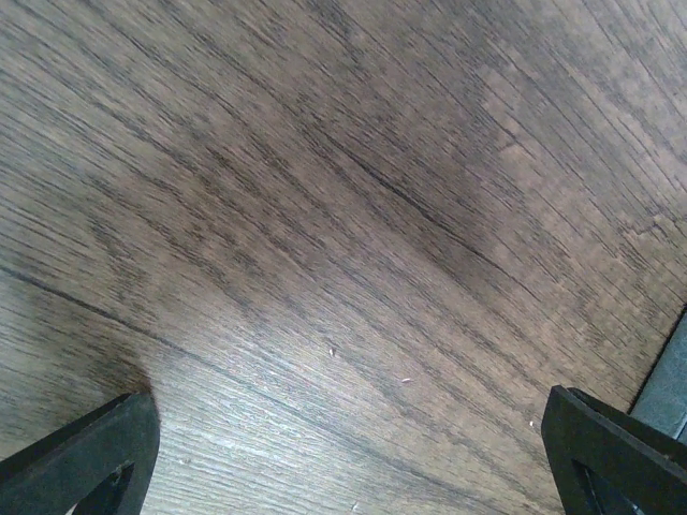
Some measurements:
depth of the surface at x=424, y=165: 0.100 m.
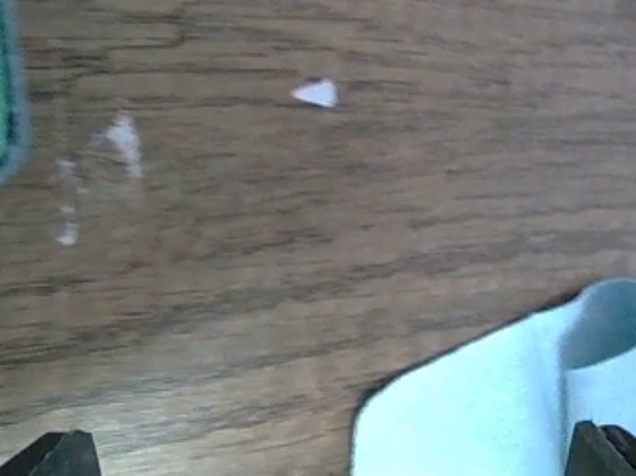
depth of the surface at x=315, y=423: 0.148 m.
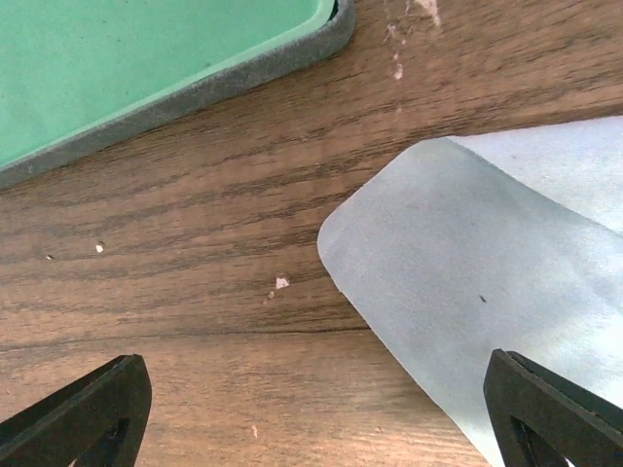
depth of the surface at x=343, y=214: 0.109 m.
